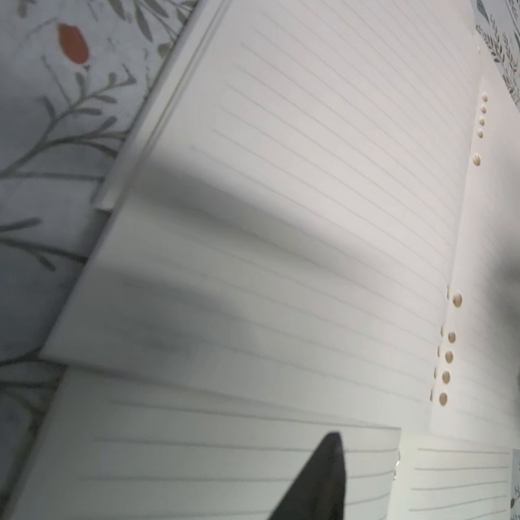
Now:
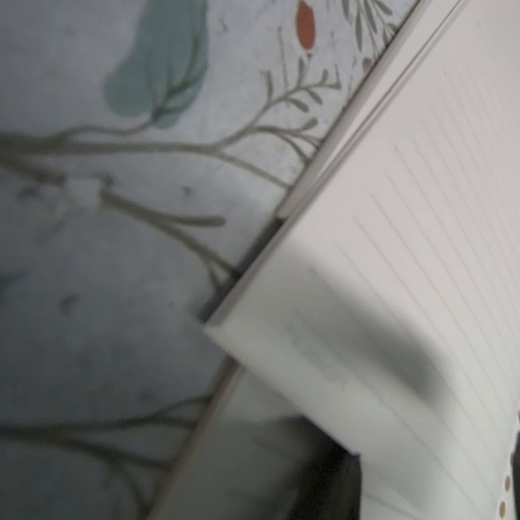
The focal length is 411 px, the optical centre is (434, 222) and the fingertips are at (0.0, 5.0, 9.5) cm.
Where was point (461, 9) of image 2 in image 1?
out of view
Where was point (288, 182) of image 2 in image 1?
[98, 175]
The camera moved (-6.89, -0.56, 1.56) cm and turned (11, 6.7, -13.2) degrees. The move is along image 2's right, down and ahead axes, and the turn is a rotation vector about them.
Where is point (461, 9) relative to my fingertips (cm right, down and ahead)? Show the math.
Match in image 1: out of view, so can't triangulate
Estimated depth ≈ 14.7 cm
Right of the camera ≈ 1.0 cm
Down from the camera ≈ -7.1 cm
Offset = (right, down, depth) − fingertips = (1.0, -7.1, 14.7) − (0.0, 5.0, 9.5) = (1.0, -12.1, 5.2) cm
Would the fingertips close on that exact spot? no
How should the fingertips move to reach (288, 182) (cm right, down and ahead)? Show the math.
Match in image 1: (98, 175)
Lens distortion: small
With the camera's turn undone = (98, 175) rotated by (-11, -6.7, 13.2) degrees = (32, 165)
Parallax in x = 32 − 288 = -256 px
Pixels from centre = 32 − 434 = -402 px
Depth = (focal length × move right − pixels from centre × move ahead) ÷ parallax = (411 × (-6.89) − (-402) × 1.56) ÷ (-256) = (-2831.79 − (-627.12)) ÷ (-256) = -2204.67 ÷ (-256) = 8.6 cm
Right of the camera = (x − centre x) × depth ÷ focal length = (288 − 434) × 8.6 ÷ 411 = -3.1 cm
Down from the camera = (y − centre y) × depth ÷ focal length = (182 − 222) × 8.6 ÷ 411 = -0.8 cm
Offset = (right, down, depth) − fingertips = (-3.1, -0.8, 8.6) − (0.0, 5.0, 9.5) = (-3.1, -5.8, -0.9) cm
Would the fingertips close on that exact spot? no
